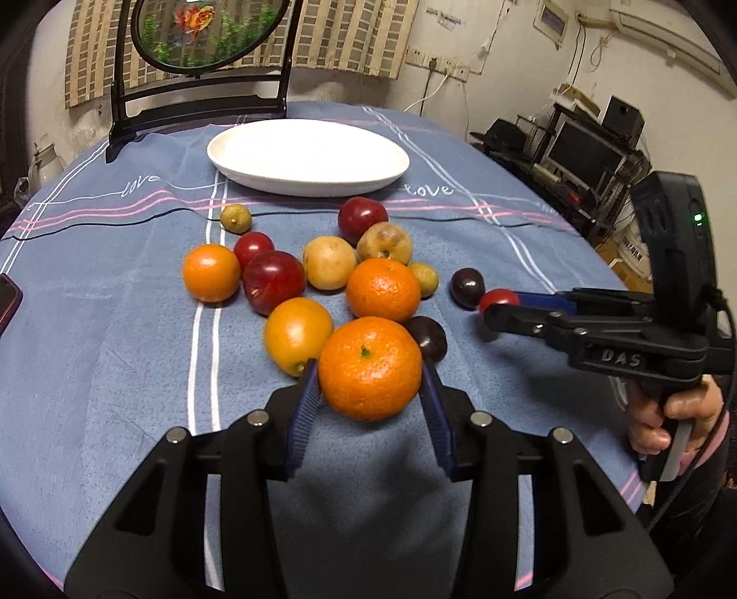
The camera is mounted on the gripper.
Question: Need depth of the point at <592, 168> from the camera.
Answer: 97.4 centimetres

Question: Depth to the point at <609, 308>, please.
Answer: 14.2 centimetres

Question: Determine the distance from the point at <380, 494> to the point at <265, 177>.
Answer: 24.7 centimetres

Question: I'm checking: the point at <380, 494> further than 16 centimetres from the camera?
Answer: No

